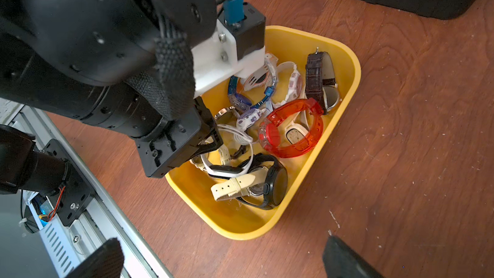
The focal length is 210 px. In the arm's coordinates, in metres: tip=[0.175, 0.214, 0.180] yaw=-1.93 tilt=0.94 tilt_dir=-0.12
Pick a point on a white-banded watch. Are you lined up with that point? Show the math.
White-banded watch: at (224, 171)
Spot straight below the gripper: (271, 242)
Error right in the picture ≈ -0.046 m
Error up in the picture ≈ 0.075 m
Picture right, in the arm's axes = (cos(yaw), sin(yaw)) = (cos(-1.93), sin(-1.93)) = (-0.352, -0.936)
Picture up, in the arm's axes = (-sin(yaw), cos(yaw)) = (0.936, -0.352)
Move = error right × picture right + error up × picture up = -0.046 × (-0.352, -0.936) + 0.075 × (0.936, -0.352) = (0.086, 0.017) m
Target = tip + move = (0.175, 0.214) + (0.086, 0.017) = (0.261, 0.231) m
Distance to move = √(0.086² + 0.017²) = 0.088 m
Lined up (within 0.02 m)? 0.088 ≥ 0.02, so no
